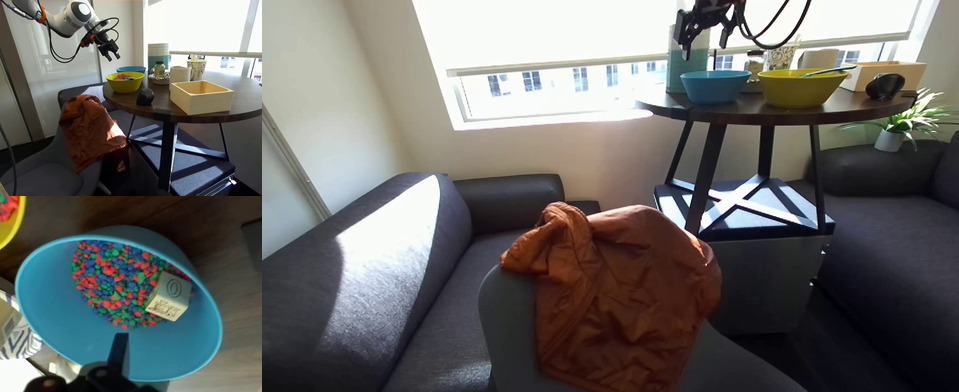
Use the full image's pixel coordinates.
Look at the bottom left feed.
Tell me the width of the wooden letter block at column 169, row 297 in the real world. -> about 3 centimeters
